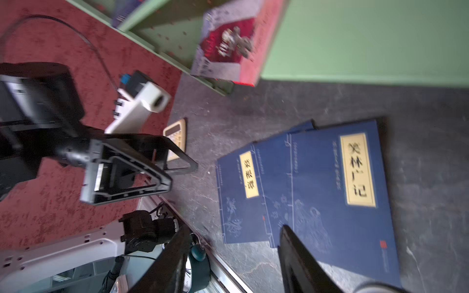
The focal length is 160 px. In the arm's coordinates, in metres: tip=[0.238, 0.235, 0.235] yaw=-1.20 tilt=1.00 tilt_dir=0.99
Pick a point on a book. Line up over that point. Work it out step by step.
Book: at (240, 25)
Going straight down, the gripper lands at: (327, 213)
Gap right in the picture ≈ -0.064 m
Gap up in the picture ≈ 0.281 m
Picture right, in the arm's axes = (cos(yaw), sin(yaw)) = (cos(-1.20), sin(-1.20)) = (0.362, -0.932)
Picture up, in the arm's axes = (-sin(yaw), cos(yaw)) = (0.932, 0.362)
Move = gap right × picture right + gap up × picture up = -0.064 × (0.362, -0.932) + 0.281 × (0.932, 0.362) = (0.239, 0.161) m
New position = tip + move = (0.238, 0.235) + (0.239, 0.161) = (0.477, 0.396) m
Distance to move = √(0.239² + 0.161²) = 0.288 m
Already lined up (within 0.02 m)? 0.288 ≥ 0.02, so no
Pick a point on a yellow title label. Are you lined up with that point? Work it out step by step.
Yellow title label: at (355, 158)
Going straight down, the gripper lands at: (327, 213)
Gap right in the picture ≈ 0.046 m
Gap up in the picture ≈ 0.072 m
Picture right, in the arm's axes = (cos(yaw), sin(yaw)) = (cos(-1.20), sin(-1.20)) = (0.362, -0.932)
Picture up, in the arm's axes = (-sin(yaw), cos(yaw)) = (0.932, 0.362)
Move = gap right × picture right + gap up × picture up = 0.046 × (0.362, -0.932) + 0.072 × (0.932, 0.362) = (0.084, -0.017) m
New position = tip + move = (0.238, 0.235) + (0.084, -0.017) = (0.322, 0.218) m
Distance to move = √(0.084² + (-0.017)²) = 0.086 m
Lined up (within 0.02 m)? 0.086 ≥ 0.02, so no
